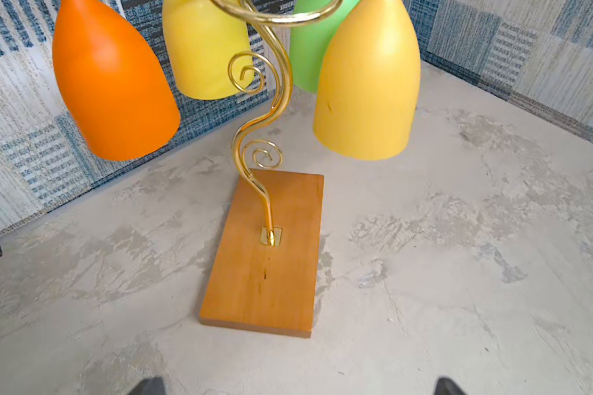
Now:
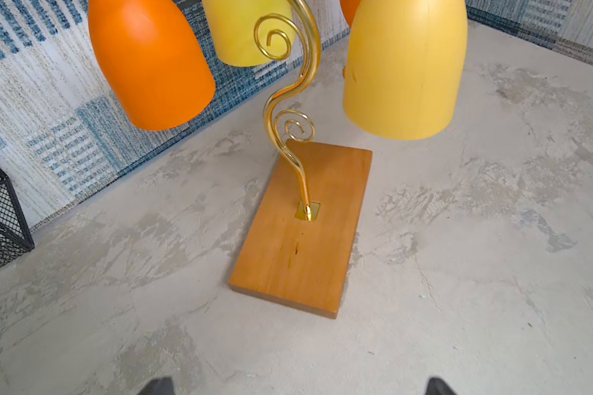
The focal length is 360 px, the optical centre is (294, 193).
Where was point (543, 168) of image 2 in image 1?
[499, 206]
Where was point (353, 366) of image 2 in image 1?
[324, 386]
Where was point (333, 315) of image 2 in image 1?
[306, 334]
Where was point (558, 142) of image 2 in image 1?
[512, 184]
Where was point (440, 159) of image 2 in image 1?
[409, 192]
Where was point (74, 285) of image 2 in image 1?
[38, 297]
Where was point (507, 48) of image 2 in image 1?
[470, 96]
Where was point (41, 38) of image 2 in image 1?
[29, 44]
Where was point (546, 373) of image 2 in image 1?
[500, 394]
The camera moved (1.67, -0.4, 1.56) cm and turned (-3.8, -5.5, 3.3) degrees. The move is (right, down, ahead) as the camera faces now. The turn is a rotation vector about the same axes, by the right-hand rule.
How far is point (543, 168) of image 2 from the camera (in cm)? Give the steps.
In image 1: (499, 206)
Lens distortion: small
With the camera's turn undone = (499, 206) rotated by (3.8, 5.5, -3.3) degrees = (548, 169)
Parallax in x = 548 − 543 = 5 px, too small to triangulate
Depth ≈ 45.3 cm
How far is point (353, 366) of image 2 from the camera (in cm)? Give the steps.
In image 1: (324, 386)
Lens distortion: small, but non-square pixels can throw off triangulation
Depth ≈ 34.3 cm
